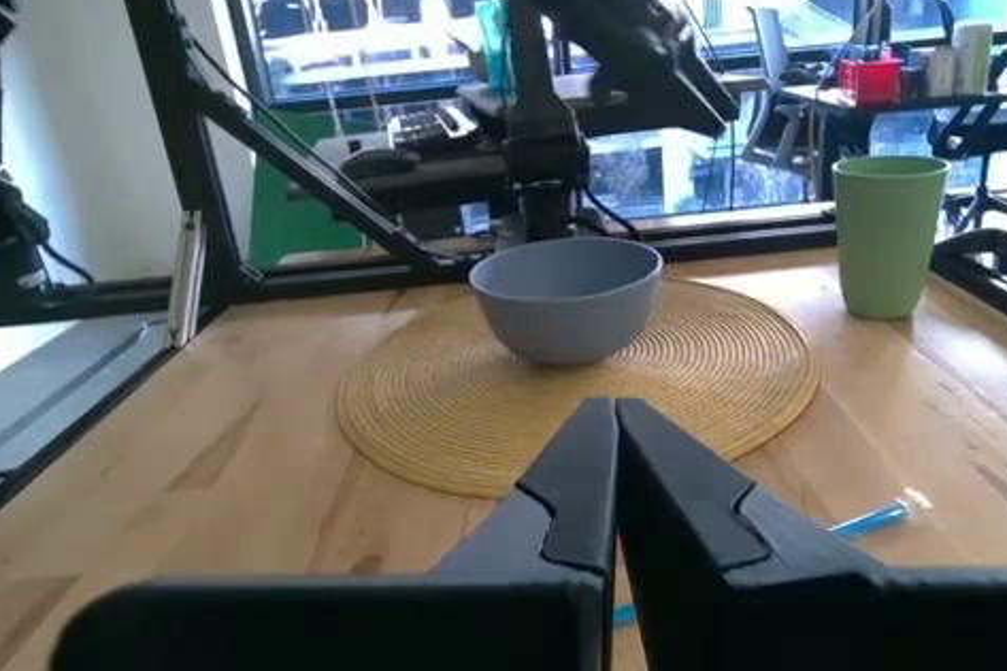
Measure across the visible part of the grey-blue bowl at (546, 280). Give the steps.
Real span ≈ 12.2 cm
Edge pixels: (480, 301), (652, 301)
Apparent span = 652 − 480 = 172 px
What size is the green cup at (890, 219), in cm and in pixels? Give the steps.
Real span ≈ 13.6 cm
Edge pixels: (890, 156), (890, 318)
Apparent span = 318 − 156 = 162 px
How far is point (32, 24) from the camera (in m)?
2.841
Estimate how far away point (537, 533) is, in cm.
6.4
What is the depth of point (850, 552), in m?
0.062
